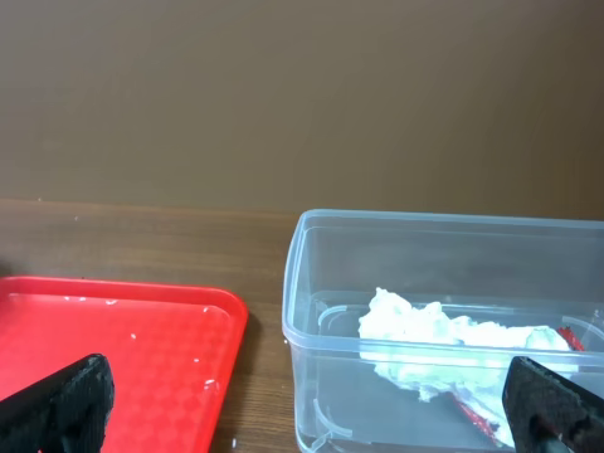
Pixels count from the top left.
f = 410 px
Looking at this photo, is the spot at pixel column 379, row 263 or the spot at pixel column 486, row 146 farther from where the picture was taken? the spot at pixel column 486, row 146
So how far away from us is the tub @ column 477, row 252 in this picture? around 39.7 cm
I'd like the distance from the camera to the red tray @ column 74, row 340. around 37.1 cm
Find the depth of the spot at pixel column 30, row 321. around 39.3 cm
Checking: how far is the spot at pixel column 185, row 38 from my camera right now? around 54.4 cm
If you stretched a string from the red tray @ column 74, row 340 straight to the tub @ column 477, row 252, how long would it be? around 38.7 cm
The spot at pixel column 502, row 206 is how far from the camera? around 61.3 cm
